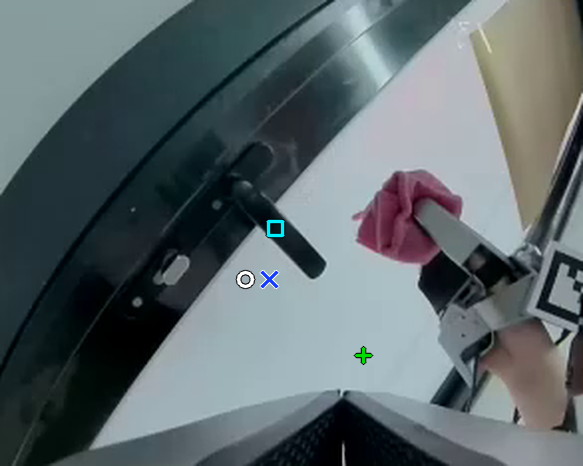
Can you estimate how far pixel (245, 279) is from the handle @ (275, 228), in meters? Around 0.122m
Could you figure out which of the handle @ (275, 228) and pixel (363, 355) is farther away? Pixel (363, 355)
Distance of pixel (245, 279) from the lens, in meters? Around 0.366m
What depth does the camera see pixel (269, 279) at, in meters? Around 0.385m
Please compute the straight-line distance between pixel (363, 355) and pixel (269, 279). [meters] Around 0.298m
